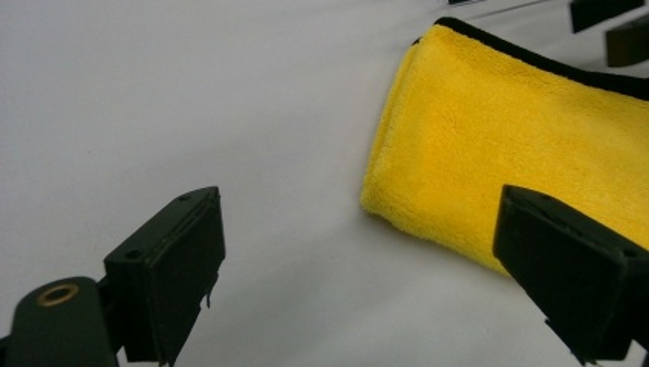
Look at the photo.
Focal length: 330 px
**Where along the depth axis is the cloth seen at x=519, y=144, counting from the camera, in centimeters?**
I'd say 19.1cm.

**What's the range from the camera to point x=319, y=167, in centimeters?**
Looks like 17.7cm.

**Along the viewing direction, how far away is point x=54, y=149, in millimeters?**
Maybe 164mm.

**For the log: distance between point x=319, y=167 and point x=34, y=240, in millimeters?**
Around 129mm, point to point.

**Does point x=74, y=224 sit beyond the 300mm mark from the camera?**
No

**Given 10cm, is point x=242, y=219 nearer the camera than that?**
No

